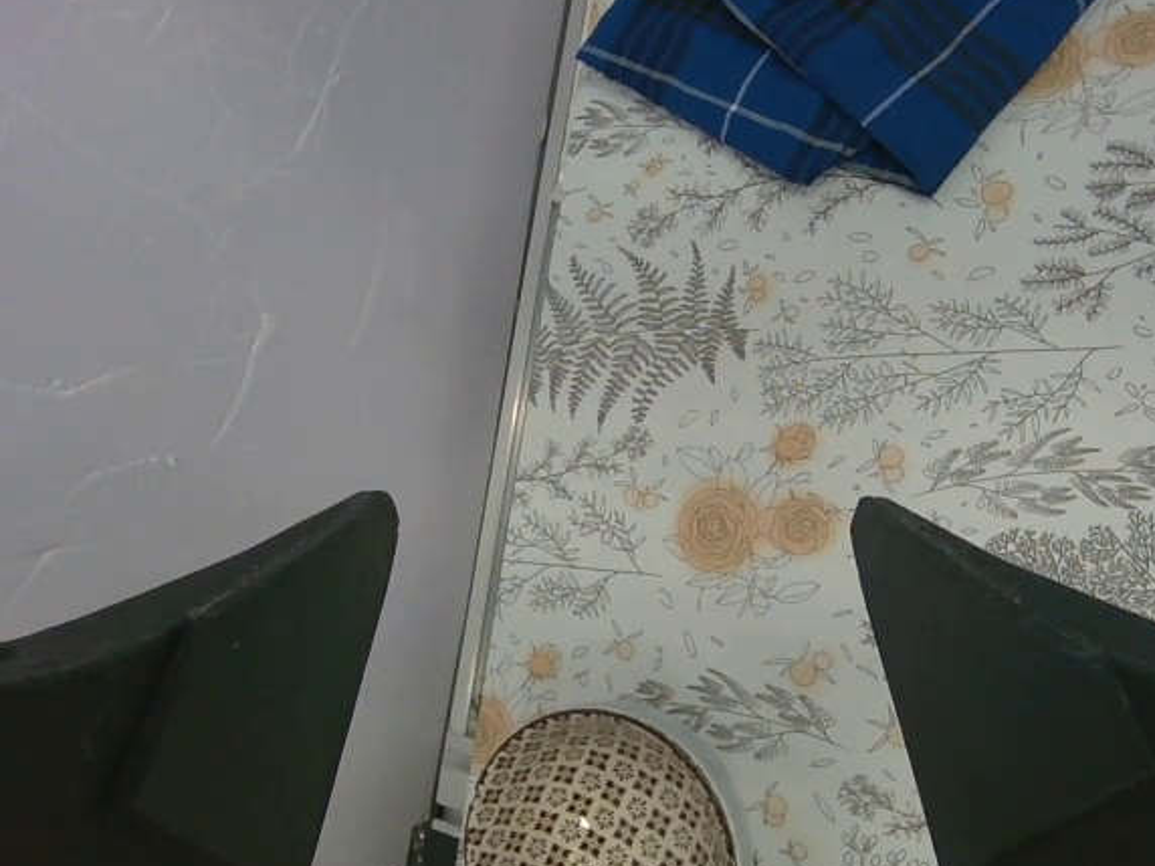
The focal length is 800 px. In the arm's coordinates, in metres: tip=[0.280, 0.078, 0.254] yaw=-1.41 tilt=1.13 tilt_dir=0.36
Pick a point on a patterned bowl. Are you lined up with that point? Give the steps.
Patterned bowl: at (590, 804)
Going straight down, the gripper lands at: (827, 556)
Error right in the picture ≈ -0.089 m
Error up in the picture ≈ -0.102 m
Picture right, in the arm's axes = (cos(yaw), sin(yaw)) = (cos(-1.41), sin(-1.41)) = (0.160, -0.987)
Picture up, in the arm's axes = (-sin(yaw), cos(yaw)) = (0.987, 0.160)
Move = error right × picture right + error up × picture up = -0.089 × (0.160, -0.987) + (-0.102) × (0.987, 0.160) = (-0.115, 0.072) m
Target = tip + move = (0.280, 0.078) + (-0.115, 0.072) = (0.165, 0.150) m
Distance to move = √((-0.115)² + 0.072²) = 0.136 m
Lined up (within 0.02 m)? 0.136 ≥ 0.02, so no
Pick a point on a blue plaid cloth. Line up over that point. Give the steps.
Blue plaid cloth: at (818, 47)
Going straight down, the gripper lands at: (827, 556)
Error right in the picture ≈ 0.012 m
Error up in the picture ≈ 0.241 m
Picture right, in the arm's axes = (cos(yaw), sin(yaw)) = (cos(-1.41), sin(-1.41)) = (0.160, -0.987)
Picture up, in the arm's axes = (-sin(yaw), cos(yaw)) = (0.987, 0.160)
Move = error right × picture right + error up × picture up = 0.012 × (0.160, -0.987) + 0.241 × (0.987, 0.160) = (0.240, 0.027) m
Target = tip + move = (0.280, 0.078) + (0.240, 0.027) = (0.520, 0.105) m
Distance to move = √(0.240² + 0.027²) = 0.242 m
Already lined up (within 0.02 m)? 0.242 ≥ 0.02, so no
